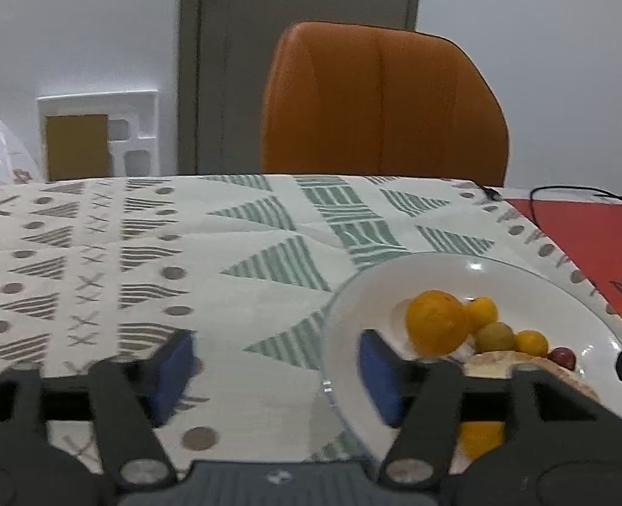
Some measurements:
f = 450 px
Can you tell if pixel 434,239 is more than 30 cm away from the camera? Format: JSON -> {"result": true}
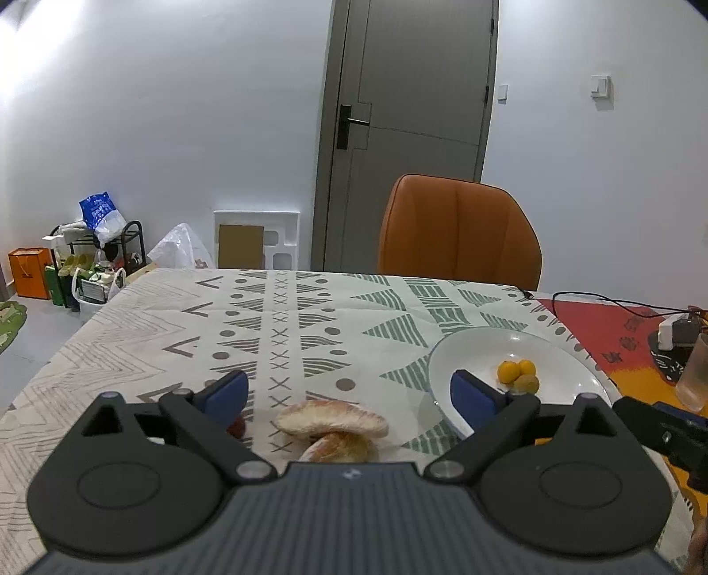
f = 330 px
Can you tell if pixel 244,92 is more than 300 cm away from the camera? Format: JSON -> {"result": false}
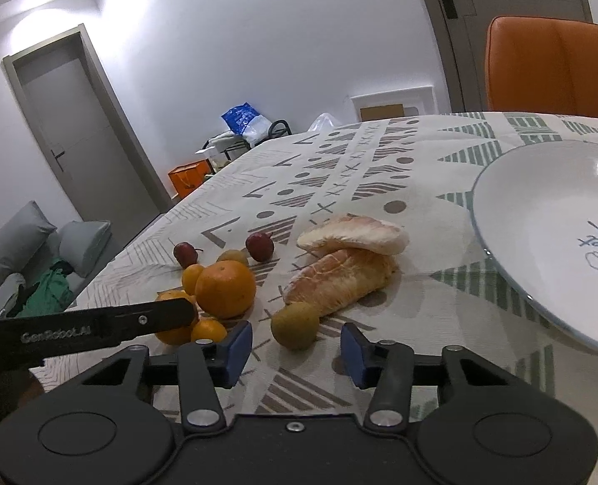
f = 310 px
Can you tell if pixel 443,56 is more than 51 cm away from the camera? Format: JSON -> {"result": true}
